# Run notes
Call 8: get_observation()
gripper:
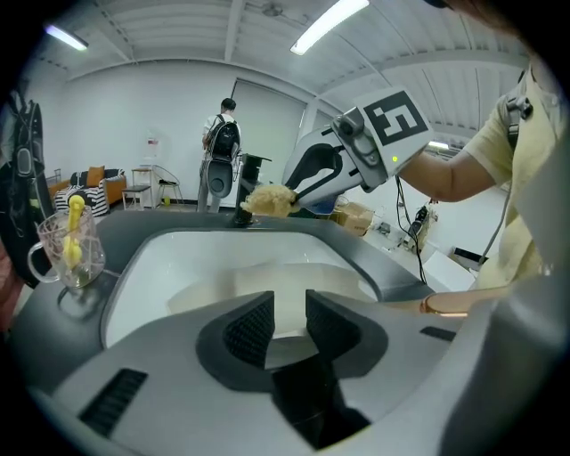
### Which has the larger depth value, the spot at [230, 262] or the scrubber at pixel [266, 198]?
The spot at [230, 262]

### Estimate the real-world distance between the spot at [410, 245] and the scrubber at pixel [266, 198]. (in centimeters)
450.3 centimeters

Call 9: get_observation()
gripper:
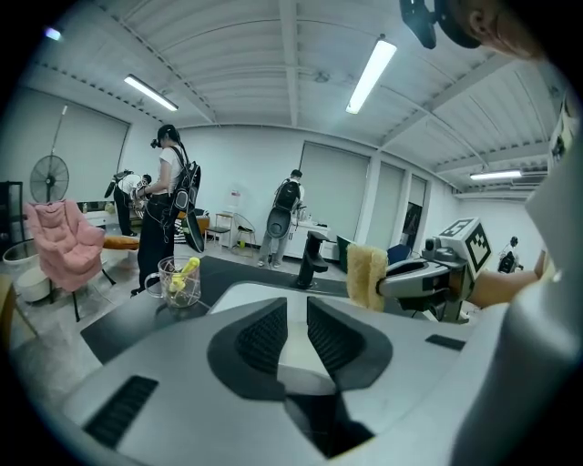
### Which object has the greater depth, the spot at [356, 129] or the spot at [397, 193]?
The spot at [397, 193]

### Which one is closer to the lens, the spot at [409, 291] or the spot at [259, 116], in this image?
The spot at [409, 291]

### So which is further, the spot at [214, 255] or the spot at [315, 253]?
The spot at [214, 255]

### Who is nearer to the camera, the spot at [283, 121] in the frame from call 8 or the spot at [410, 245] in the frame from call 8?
The spot at [283, 121] in the frame from call 8

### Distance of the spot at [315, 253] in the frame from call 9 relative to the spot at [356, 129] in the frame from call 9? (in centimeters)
313.4 centimeters

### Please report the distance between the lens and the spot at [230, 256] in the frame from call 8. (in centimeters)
28.6 centimeters

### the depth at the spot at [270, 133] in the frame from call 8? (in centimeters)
246.3 centimeters

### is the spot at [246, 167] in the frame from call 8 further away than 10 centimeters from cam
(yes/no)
Yes

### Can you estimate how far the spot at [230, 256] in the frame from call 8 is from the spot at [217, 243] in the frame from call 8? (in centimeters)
4.7 centimeters

